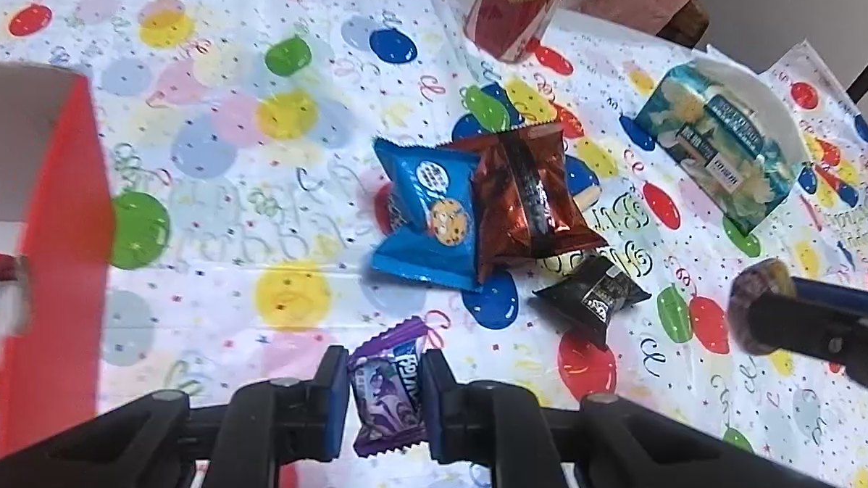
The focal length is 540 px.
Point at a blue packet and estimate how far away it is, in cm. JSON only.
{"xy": [433, 248], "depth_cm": 29.4}
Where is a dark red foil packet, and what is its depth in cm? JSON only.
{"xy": [530, 215], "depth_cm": 30.3}
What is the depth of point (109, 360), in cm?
23.3
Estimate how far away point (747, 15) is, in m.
0.890
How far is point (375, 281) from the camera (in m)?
0.299
